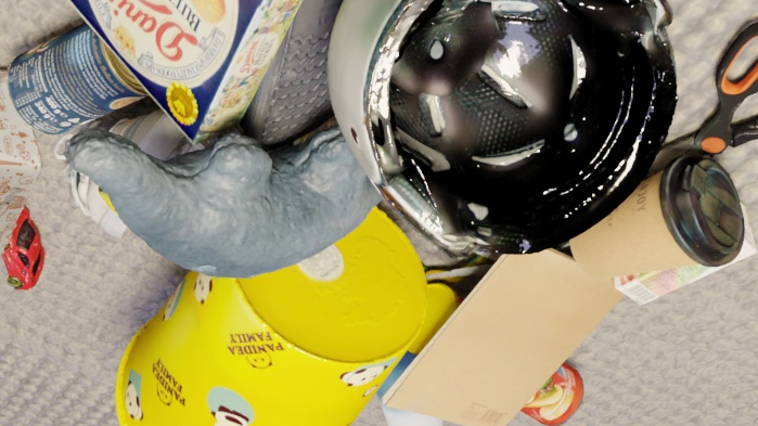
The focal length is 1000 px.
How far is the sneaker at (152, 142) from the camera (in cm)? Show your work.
Opposite edges: (162, 111), (81, 211)
Physical span across the view ≈ 10.9 cm
Apparent span = sqrt((162 - 81)^2 + (211 - 111)^2) = 129 px
Distance = focal length * physical span / apparent span = 1000 * 10.9 / 129 = 84.5 cm
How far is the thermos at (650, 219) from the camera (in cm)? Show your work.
Opposite edges: (570, 241), (744, 221)
Physical span across the view ≈ 14.7 cm
Apparent span = sqrt((744 - 570)^2 + (241 - 221)^2) = 175 px
Distance = focal length * physical span / apparent span = 1000 * 14.7 / 175 = 84.0 cm
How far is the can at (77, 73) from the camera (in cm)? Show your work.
Opposite edges: (15, 108), (120, 61)
Physical span across the view ≈ 9.4 cm
Apparent span = sqrt((120 - 15)^2 + (108 - 61)^2) = 115 px
Distance = focal length * physical span / apparent span = 1000 * 9.4 / 115 = 81.7 cm
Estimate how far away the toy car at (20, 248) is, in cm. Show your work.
Opposite edges: (26, 206), (21, 290)
Physical span across the view ≈ 8.4 cm
Apparent span = sqrt((26 - 21)^2 + (290 - 206)^2) = 84 px
Distance = focal length * physical span / apparent span = 1000 * 8.4 / 84 = 100.0 cm
